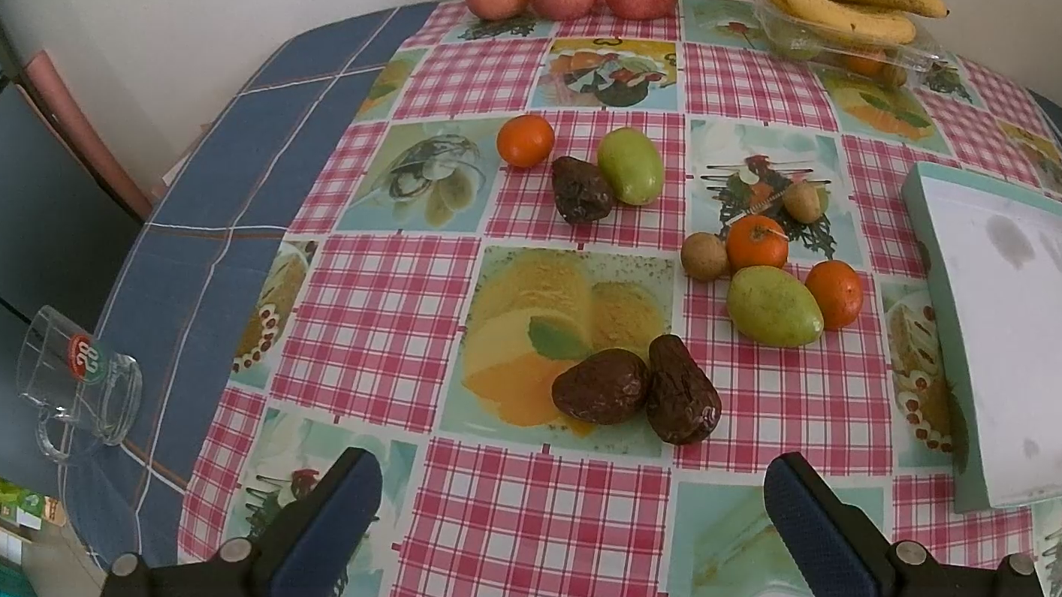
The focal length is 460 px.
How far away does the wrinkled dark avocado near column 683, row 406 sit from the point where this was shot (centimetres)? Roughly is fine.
19
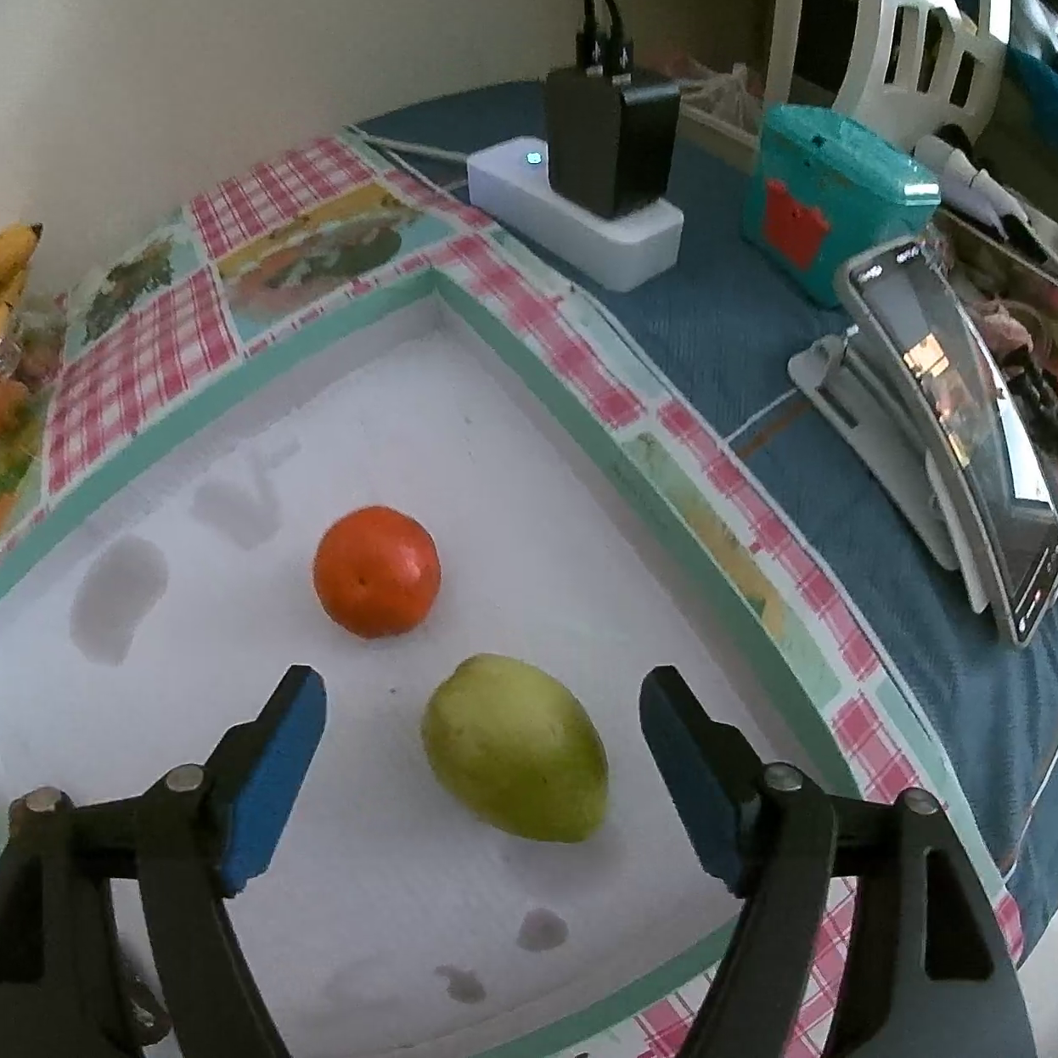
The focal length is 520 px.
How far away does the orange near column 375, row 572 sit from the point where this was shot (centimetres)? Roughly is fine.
13
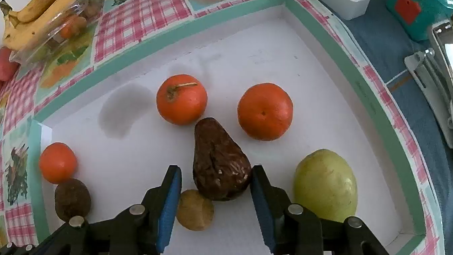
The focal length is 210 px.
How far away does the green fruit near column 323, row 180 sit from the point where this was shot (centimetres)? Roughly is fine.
9
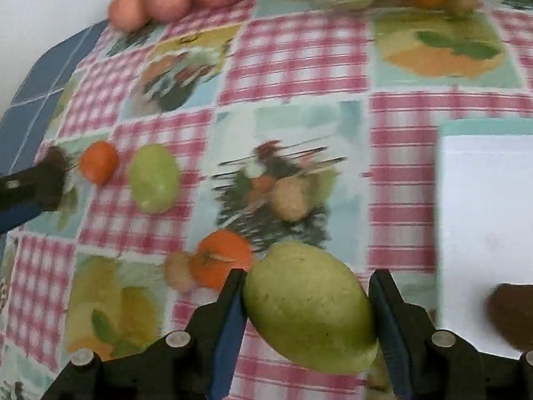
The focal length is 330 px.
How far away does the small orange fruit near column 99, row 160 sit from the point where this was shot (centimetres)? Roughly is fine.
24
